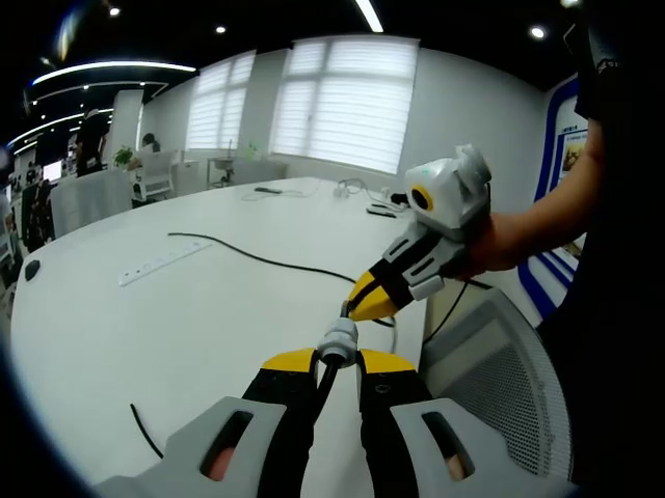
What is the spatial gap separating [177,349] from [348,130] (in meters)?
2.625

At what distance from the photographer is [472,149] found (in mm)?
153

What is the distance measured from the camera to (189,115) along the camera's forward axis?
10.729ft

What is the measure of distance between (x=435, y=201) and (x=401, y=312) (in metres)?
0.315

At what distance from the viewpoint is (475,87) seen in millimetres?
1497

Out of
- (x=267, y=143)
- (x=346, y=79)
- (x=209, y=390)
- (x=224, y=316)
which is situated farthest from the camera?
(x=267, y=143)

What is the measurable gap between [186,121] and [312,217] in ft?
15.762

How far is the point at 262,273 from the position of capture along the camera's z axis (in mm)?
482

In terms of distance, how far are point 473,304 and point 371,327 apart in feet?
0.613

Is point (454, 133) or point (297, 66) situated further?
point (297, 66)

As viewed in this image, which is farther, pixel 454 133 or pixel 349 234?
pixel 454 133

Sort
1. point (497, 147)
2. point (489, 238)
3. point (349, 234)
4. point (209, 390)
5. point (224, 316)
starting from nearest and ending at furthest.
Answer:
point (489, 238)
point (209, 390)
point (224, 316)
point (349, 234)
point (497, 147)

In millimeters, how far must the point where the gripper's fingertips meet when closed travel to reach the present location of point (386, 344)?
268

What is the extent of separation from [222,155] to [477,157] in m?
3.990

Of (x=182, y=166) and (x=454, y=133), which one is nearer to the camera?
(x=454, y=133)

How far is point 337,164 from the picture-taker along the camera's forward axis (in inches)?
97.24

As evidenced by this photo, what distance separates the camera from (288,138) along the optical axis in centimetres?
264.3

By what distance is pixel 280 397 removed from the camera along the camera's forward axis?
6.5 cm

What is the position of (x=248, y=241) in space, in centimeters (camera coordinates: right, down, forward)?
(-25.9, -2.9, 61.7)

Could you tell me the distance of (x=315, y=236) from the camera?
0.741m

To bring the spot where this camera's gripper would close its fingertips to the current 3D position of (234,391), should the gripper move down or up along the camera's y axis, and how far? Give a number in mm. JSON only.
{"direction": "down", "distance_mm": 123}

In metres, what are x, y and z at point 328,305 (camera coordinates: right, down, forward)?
(-0.014, 0.107, 0.424)

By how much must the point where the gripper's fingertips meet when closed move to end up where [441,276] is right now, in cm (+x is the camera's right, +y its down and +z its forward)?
(9.4, -3.5, 7.1)

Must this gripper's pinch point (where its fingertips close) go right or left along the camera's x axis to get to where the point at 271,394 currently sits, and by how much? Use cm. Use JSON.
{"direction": "left", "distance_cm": 2.7}

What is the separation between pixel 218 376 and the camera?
0.760ft

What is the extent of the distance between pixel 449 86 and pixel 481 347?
2559 millimetres

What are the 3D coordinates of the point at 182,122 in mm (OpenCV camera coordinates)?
(-3455, -2886, 3406)
